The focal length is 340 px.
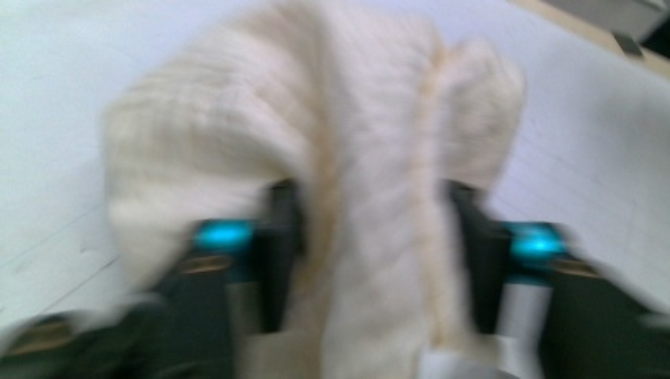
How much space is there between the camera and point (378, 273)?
0.09 metres

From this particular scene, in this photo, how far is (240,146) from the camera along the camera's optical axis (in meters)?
0.11

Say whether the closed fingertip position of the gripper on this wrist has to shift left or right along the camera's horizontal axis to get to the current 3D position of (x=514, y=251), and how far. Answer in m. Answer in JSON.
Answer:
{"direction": "right", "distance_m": 0.031}

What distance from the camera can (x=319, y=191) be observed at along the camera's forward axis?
110 millimetres

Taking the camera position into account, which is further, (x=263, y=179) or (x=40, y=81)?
(x=40, y=81)

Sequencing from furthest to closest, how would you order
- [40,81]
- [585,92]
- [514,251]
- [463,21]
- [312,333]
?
[463,21]
[585,92]
[40,81]
[312,333]
[514,251]

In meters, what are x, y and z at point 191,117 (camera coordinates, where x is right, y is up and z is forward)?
(-0.046, 0.023, 0.111)

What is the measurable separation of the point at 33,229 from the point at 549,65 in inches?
13.47

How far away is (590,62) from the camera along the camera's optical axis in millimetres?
287

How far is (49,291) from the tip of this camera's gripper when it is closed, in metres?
0.12

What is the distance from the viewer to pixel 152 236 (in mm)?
100

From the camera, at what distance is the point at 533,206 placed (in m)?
0.18

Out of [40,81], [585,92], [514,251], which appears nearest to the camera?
[514,251]

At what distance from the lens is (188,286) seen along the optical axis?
0.06 m

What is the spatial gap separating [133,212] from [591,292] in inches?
4.61

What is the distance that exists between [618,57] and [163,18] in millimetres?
372

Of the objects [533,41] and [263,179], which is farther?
[533,41]

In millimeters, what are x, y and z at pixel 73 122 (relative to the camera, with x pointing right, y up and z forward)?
(-128, 33, 166)

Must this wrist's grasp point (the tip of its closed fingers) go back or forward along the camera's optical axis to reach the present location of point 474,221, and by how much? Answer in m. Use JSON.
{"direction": "back", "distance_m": 0.029}

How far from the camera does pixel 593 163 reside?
21.3 centimetres

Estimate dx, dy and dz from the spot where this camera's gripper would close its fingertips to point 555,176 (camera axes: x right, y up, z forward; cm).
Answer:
(12.0, 1.5, 8.7)

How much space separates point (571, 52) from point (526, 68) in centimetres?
6.5

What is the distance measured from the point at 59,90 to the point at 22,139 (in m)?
0.04

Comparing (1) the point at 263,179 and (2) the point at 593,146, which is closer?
(1) the point at 263,179

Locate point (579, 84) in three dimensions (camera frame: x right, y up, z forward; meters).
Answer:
(0.189, 0.082, 0.264)

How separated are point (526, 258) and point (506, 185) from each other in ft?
0.42

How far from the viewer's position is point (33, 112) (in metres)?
0.17
